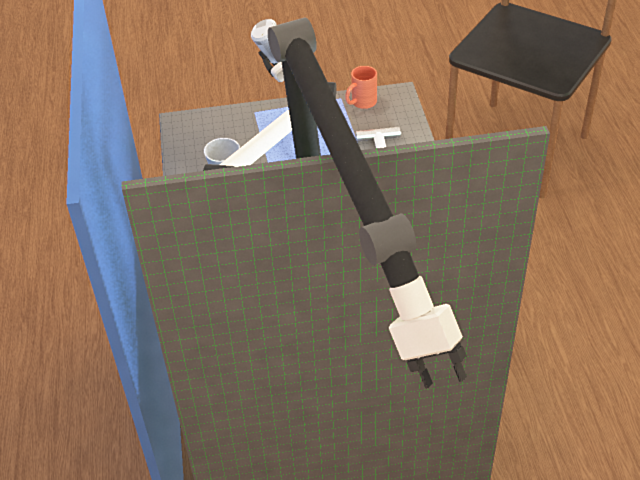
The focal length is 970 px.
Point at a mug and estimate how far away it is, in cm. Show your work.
Position in the image: (363, 87)
Opposite edges: (361, 66), (361, 107)
Size in the image = 107 - 66 = 41 px
Physical size ≈ 10.7 cm
Depth = focal length · physical size / size in the image = 970 · 10.7 / 41 = 253.1 cm
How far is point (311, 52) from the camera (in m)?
1.63
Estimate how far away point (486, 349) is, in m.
2.01
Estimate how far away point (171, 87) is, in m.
4.00
